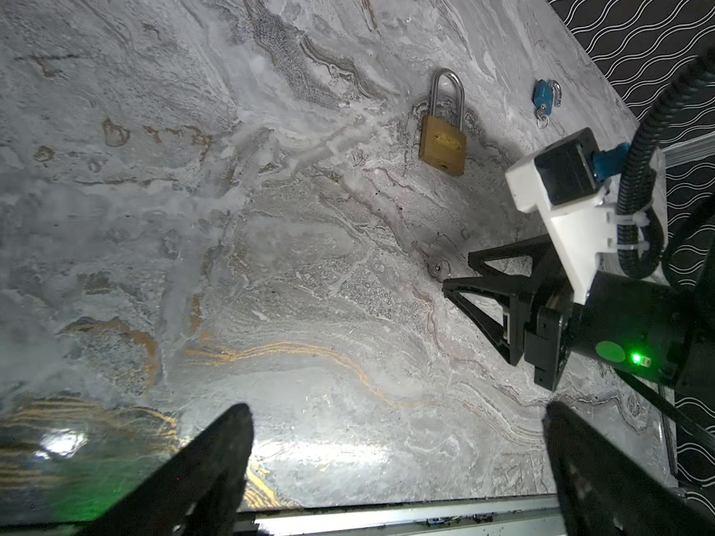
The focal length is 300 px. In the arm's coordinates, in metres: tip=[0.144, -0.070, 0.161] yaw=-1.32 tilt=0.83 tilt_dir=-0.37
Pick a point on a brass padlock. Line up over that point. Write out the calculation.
Brass padlock: pixel (442, 138)
Where the gripper would land: (283, 358)
Gap right in the image: about 0.145 m
Gap up in the image: about 0.200 m
Image right, in the arm's axes = (cos(yaw), sin(yaw)) = (cos(-1.32), sin(-1.32)) = (0.248, -0.969)
Image up, in the arm's axes = (-sin(yaw), cos(yaw)) = (0.969, 0.248)
Move = gap right * image right + gap up * image up = 0.145 * (0.248, -0.969) + 0.200 * (0.969, 0.248) = (0.230, -0.091) m
New position = tip + move = (0.144, -0.070) + (0.230, -0.091) = (0.374, -0.161) m
Length of the move = sqrt(0.230^2 + (-0.091)^2) = 0.247 m
Already lined up (within 0.02 m)? 0.247 >= 0.02, so no
